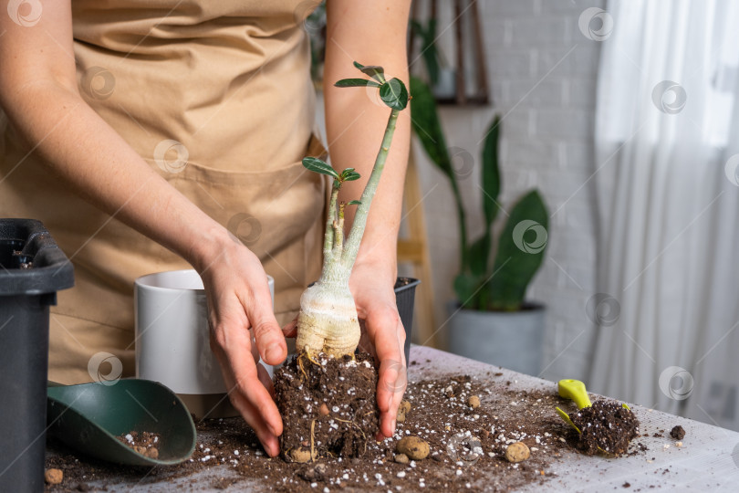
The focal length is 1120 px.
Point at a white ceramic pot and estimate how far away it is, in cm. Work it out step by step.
Position in the image: (180, 340)
Edge pixels: (156, 273), (209, 415)
Size in the image = sqrt((209 - 156)^2 + (415 - 273)^2) = 152 px
True size: about 12.7 cm
Depth = focal length * true size / size in the image = 1120 * 12.7 / 152 = 93.6 cm
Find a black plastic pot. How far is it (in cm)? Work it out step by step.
Position in the image: (406, 308)
Edge pixels: (405, 277), (407, 363)
Size in the image = sqrt((407 - 405)^2 + (363 - 277)^2) = 86 px
True size: about 8.0 cm
Depth = focal length * true size / size in the image = 1120 * 8.0 / 86 = 104.2 cm
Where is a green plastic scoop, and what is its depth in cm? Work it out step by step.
Position in the image: (119, 417)
Edge pixels: (46, 408), (194, 432)
Size in the image = sqrt((194 - 46)^2 + (432 - 408)^2) = 150 px
True size: about 11.8 cm
Depth = focal length * true size / size in the image = 1120 * 11.8 / 150 = 88.1 cm
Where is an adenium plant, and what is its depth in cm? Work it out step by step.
Position in the image: (342, 251)
Edge pixels: (315, 352), (380, 68)
Size in the image = sqrt((380 - 315)^2 + (352 - 68)^2) = 291 px
True size: about 23.6 cm
Depth = focal length * true size / size in the image = 1120 * 23.6 / 291 = 90.8 cm
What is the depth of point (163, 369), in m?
0.937
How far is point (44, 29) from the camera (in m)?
0.941
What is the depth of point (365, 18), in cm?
114.9
